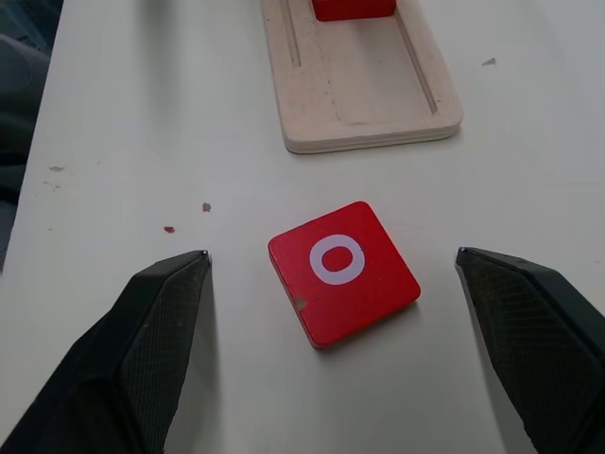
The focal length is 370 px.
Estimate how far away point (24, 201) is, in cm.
11.7
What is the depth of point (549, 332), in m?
0.067
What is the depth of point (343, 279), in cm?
9.8
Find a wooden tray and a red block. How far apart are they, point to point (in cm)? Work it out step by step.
Wooden tray: pixel (364, 82), depth ≈ 13.5 cm
Red block: pixel (345, 276), depth ≈ 9.8 cm
Difference in the image plane ≈ 6.6 cm
Depth difference = 13.5 - 9.8 = 3.7 cm
Distance = sqrt(difference in the image plane^2 + depth difference^2) = sqrt(6.6^2 + 3.7^2) = 7.6 cm
